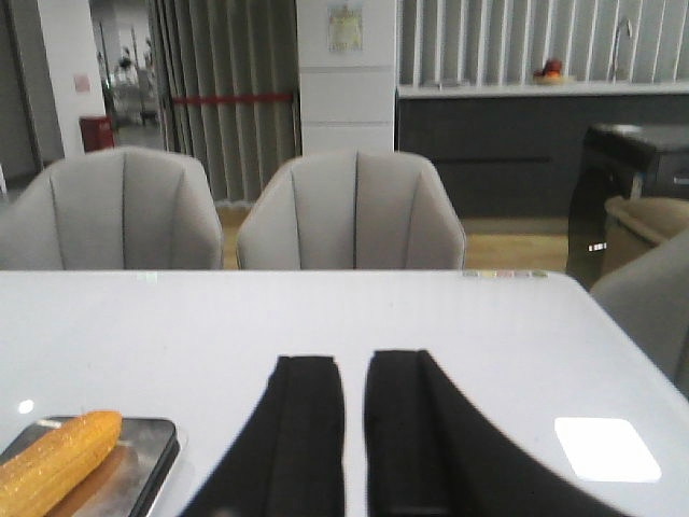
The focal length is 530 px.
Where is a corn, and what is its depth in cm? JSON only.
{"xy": [41, 474], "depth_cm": 37.5}
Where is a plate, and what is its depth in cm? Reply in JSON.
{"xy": [123, 487], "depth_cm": 40.8}
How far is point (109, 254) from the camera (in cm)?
121.7
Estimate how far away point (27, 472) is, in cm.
37.3
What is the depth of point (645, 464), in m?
0.469
